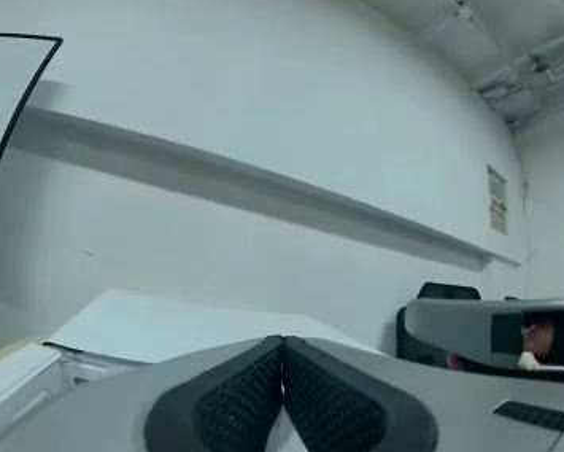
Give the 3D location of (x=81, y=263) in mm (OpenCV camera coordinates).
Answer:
(-812, 156, 801)

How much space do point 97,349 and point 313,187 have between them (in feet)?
3.157

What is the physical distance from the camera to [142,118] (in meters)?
0.805

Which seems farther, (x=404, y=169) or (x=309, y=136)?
(x=404, y=169)

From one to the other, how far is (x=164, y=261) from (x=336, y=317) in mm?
836

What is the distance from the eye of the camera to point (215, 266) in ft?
3.226

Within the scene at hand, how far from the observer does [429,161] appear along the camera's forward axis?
4.333 feet

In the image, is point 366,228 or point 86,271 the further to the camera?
point 366,228

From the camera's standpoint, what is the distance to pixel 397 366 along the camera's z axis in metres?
0.075

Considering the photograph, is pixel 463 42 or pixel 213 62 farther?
pixel 463 42

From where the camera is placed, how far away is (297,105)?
103.6cm

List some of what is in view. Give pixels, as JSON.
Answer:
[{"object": "microwave", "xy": [185, 328]}]

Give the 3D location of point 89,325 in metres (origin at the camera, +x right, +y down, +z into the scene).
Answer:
(-0.216, 0.113, 0.216)

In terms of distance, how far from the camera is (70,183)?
2.647 ft

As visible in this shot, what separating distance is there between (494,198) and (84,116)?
9.065ft

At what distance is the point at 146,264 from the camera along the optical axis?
89.3 cm

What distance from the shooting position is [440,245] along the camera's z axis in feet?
4.733

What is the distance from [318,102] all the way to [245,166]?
1.630 feet
